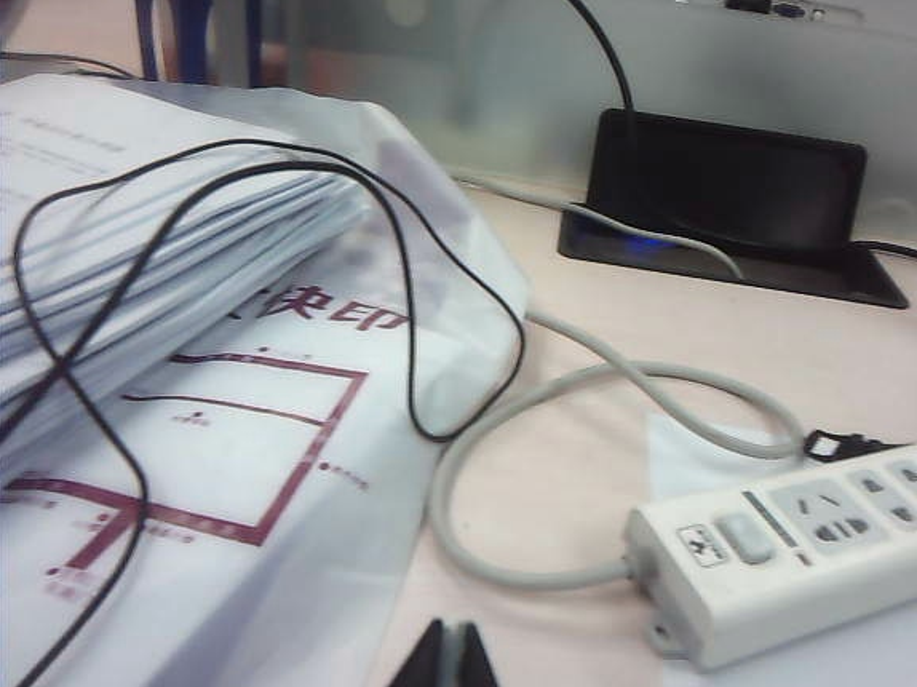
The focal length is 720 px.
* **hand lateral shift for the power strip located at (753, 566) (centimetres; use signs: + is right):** +9.0
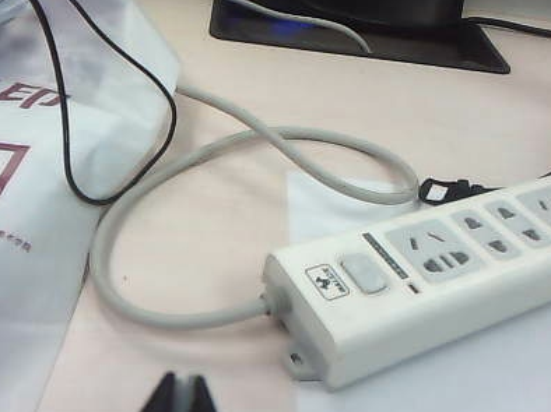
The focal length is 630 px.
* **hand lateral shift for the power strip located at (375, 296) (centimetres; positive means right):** +6.2
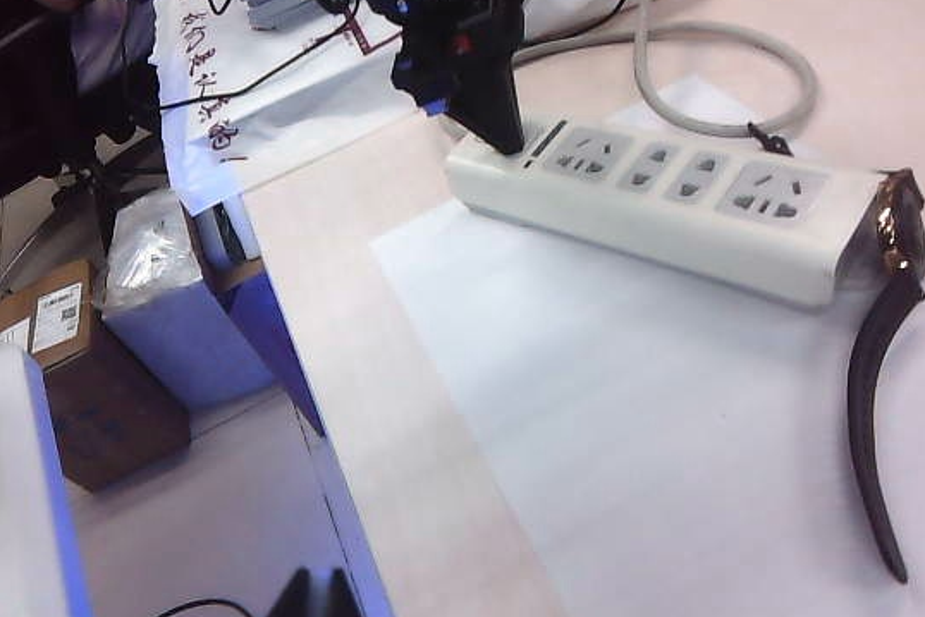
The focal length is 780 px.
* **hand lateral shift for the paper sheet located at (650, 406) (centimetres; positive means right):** +11.0
